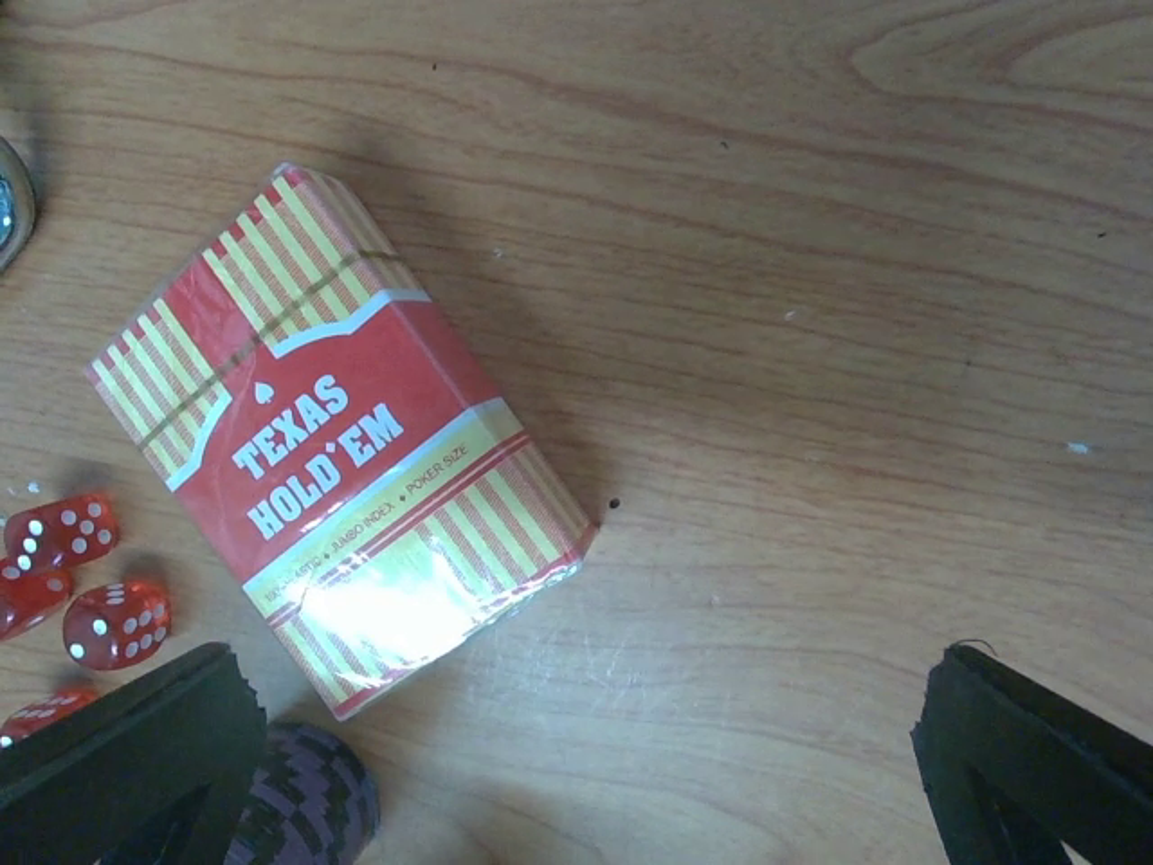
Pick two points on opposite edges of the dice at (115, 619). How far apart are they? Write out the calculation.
Physical size ≈ 2.0 cm
Edge pixels: (108, 584), (126, 667)
Size in the image = √((126 - 108)² + (667 - 584)²) = 85 px
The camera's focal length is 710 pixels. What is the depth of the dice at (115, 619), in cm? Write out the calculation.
Distance = focal length × physical size / size in the image = 710 × 2.0 / 85 = 16.7 cm
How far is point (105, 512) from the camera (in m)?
0.170
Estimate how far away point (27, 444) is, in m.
0.174
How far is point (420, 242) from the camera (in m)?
0.146
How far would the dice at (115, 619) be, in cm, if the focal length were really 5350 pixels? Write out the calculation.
Distance = focal length × physical size / size in the image = 5350 × 2.0 / 85 = 125.9 cm
